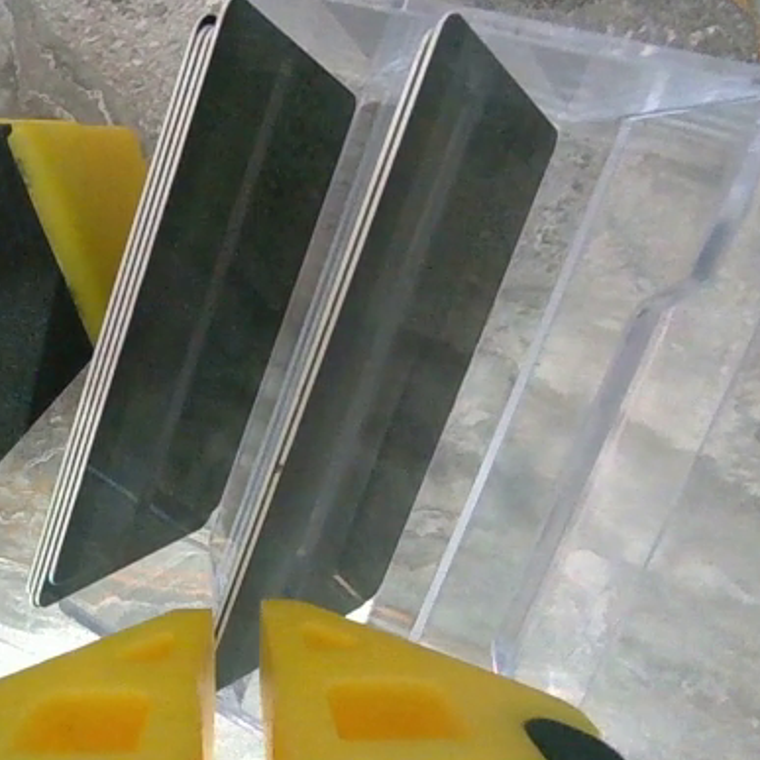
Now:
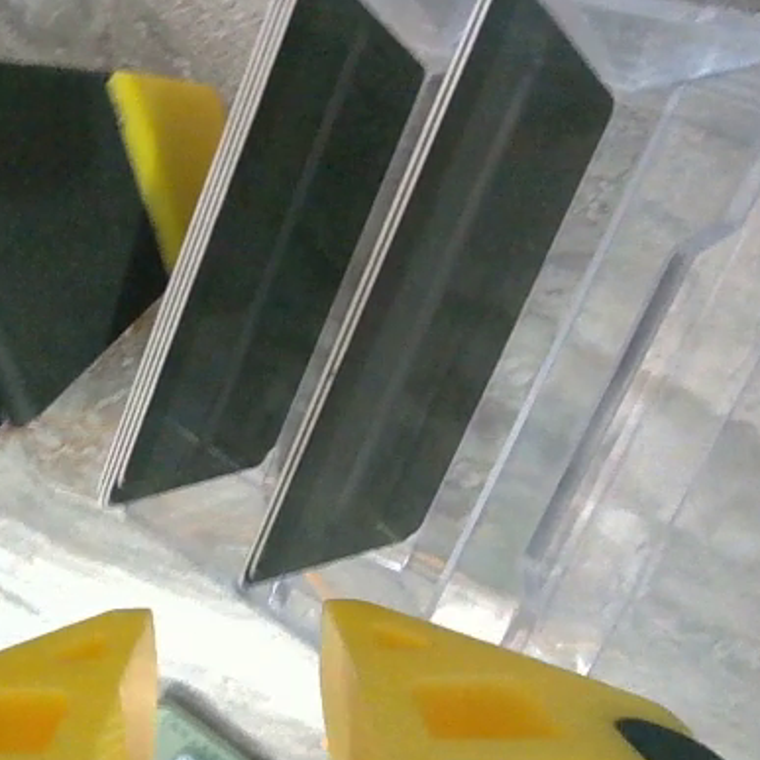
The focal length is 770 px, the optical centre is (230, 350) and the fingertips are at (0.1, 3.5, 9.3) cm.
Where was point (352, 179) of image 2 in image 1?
[285, 215]
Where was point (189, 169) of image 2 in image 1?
[108, 224]
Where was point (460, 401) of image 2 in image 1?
[414, 444]
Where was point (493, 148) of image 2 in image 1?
[437, 182]
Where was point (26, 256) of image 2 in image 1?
out of view
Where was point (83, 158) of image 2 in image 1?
out of view
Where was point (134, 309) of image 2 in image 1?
[55, 387]
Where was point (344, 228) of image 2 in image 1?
[280, 267]
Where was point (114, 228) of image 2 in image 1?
[26, 299]
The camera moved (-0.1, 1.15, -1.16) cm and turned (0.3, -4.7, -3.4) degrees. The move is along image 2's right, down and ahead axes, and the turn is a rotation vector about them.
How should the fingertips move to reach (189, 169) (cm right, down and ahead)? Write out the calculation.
Match in image 1: (108, 224)
Lens distortion: small
With the camera's turn undone = (108, 224) rotated by (-0.3, 4.7, 3.4) degrees = (180, 224)
Disparity in y = 224 − 169 = 55 px
Pixels from centre = 224 − 350 = -126 px
Depth = (focal length × move down − pixels from centre × move ahead) / disparity = (770 × 1.15 − (-126) × (-1.16)) / 55 = (885.5 − 146.16) / 55 = 739.34 / 55 = 13.4 cm
Right of the camera = (x − centre x) × depth / focal length = (189 − 230) × 13.4 / 770 = -0.7 cm
Down from the camera = (y − centre y) × depth / focal length = (169 − 350) × 13.4 / 770 = -3.1 cm
Offset = (right, down, depth) − fingertips = (-0.7, -3.1, 13.4) − (0.1, 3.5, 9.3) = (-0.8, -6.6, 4.1) cm
Between the fingers? no
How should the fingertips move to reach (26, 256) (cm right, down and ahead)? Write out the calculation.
Match in image 1: out of view, so can't triangulate
Estimated depth ≈ 11.7 cm
Right of the camera = (x − centre x) × depth / focal length = (26 − 230) × 11.7 / 770 = -3.1 cm
Down from the camera = (y − centre y) × depth / focal length = (256 − 350) × 11.7 / 770 = -1.4 cm
Offset = (right, down, depth) − fingertips = (-3.1, -1.4, 11.7) − (0.1, 3.5, 9.3) = (-3.2, -4.9, 2.4) cm
Between the fingers? no
